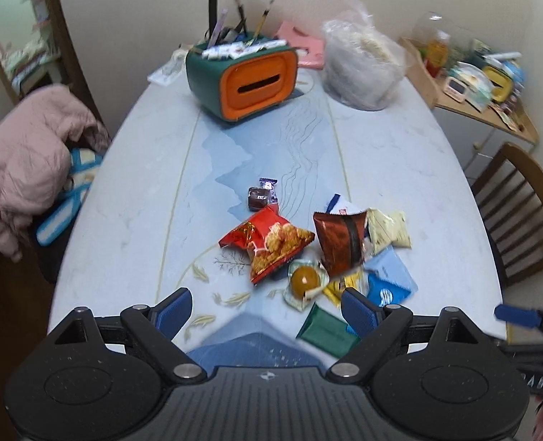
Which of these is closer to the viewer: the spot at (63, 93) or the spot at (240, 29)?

The spot at (240, 29)

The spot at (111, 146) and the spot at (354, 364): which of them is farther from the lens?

The spot at (111, 146)

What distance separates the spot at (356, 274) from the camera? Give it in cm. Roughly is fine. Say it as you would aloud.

Thirty-four centimetres

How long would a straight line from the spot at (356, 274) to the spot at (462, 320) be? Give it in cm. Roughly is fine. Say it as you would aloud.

Twenty-seven centimetres

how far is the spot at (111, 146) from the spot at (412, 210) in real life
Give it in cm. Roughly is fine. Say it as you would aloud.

Sixty-one centimetres

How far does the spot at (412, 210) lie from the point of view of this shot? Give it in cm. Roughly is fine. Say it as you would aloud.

Forty-four centimetres

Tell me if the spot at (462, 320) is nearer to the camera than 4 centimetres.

No

